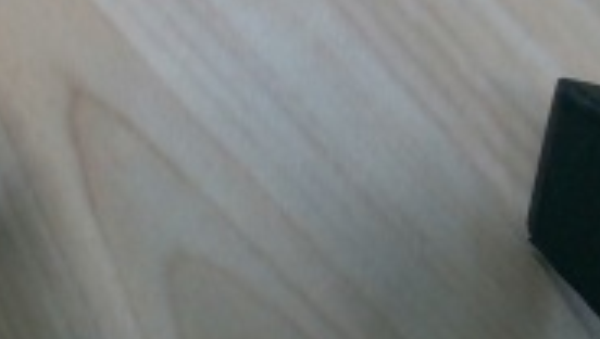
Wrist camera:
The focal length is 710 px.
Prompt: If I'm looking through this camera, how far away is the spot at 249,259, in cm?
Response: 10.6 cm

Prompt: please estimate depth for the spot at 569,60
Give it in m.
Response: 0.127 m

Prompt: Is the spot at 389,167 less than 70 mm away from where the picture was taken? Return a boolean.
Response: false

